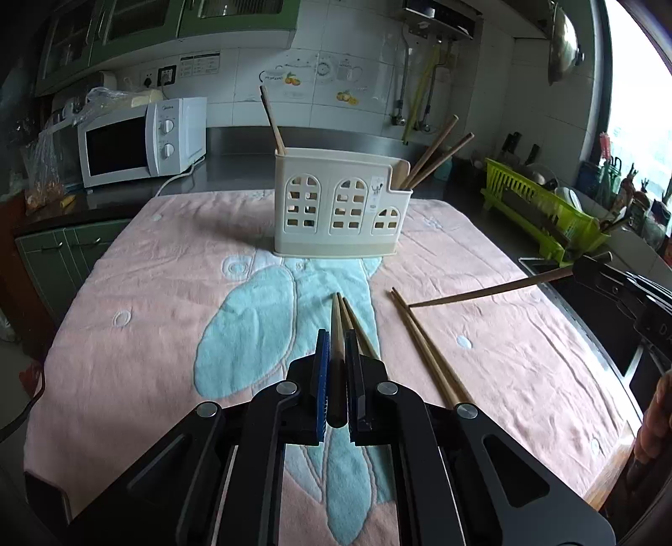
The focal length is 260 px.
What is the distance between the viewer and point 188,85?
28.10 inches

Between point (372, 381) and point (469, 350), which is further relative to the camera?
point (469, 350)

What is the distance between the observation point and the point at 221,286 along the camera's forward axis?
0.29 m

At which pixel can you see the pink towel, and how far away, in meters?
[147,315], 0.231 meters

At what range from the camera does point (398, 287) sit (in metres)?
0.34

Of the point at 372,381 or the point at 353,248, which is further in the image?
the point at 353,248

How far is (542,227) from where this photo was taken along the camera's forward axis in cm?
56.7

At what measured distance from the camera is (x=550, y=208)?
535 mm

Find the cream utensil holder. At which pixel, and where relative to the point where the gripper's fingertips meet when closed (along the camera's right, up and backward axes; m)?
(340, 210), offset (0.003, 0.116, -0.209)

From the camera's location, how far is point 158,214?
0.42 m

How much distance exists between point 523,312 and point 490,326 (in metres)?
0.09

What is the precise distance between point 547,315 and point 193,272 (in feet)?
1.81

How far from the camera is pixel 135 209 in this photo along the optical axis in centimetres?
50.1

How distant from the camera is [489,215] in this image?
2.489 ft

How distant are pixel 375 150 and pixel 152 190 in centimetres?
92.6

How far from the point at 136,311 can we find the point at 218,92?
38.52 inches

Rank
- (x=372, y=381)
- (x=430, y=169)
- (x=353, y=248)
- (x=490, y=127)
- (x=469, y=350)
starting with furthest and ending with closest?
(x=490, y=127) → (x=353, y=248) → (x=430, y=169) → (x=469, y=350) → (x=372, y=381)

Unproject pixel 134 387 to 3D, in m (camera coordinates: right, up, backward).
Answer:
(-0.186, -0.106, -0.164)

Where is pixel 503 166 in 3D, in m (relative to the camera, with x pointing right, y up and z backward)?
(0.575, 0.367, -0.714)
